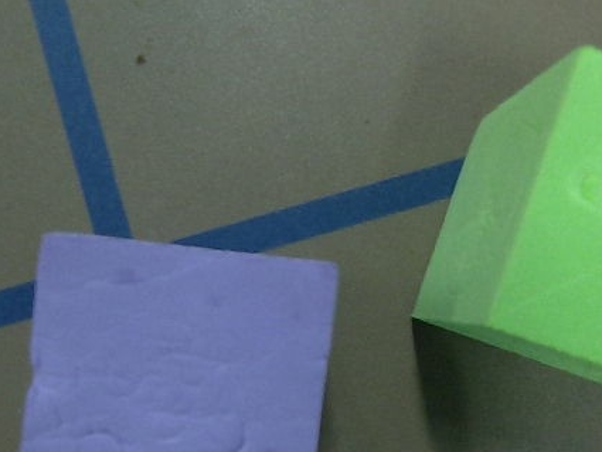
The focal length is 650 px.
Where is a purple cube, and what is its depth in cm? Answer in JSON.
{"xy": [182, 356], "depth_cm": 12.9}
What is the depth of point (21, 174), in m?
0.185
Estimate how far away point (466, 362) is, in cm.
19.0
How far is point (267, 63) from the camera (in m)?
0.188
